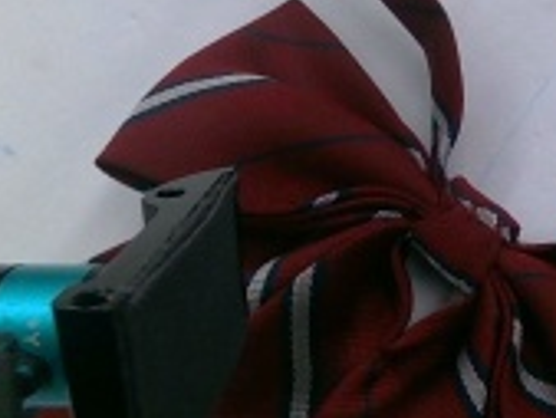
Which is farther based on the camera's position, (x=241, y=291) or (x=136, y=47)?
(x=136, y=47)

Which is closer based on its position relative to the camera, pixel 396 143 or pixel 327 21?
pixel 396 143

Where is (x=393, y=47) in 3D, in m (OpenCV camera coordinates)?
(0.025, -0.035, 0.152)

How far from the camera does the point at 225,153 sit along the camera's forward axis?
12.7 cm

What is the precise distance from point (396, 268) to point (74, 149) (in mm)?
77

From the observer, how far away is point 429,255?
0.126 m

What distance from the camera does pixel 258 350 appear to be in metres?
0.129

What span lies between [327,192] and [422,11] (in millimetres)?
41

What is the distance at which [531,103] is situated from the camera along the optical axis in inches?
5.55

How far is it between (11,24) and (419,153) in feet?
0.336

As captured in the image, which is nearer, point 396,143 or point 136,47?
point 396,143

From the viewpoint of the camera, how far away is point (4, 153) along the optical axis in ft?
0.552

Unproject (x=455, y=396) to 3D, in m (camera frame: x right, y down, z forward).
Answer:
(0.030, 0.032, 0.118)

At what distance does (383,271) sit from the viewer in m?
0.129

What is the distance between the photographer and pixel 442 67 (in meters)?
0.139

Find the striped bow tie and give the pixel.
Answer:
[452,343]

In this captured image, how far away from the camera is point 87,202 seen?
160mm

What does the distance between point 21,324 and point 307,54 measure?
8.5 cm
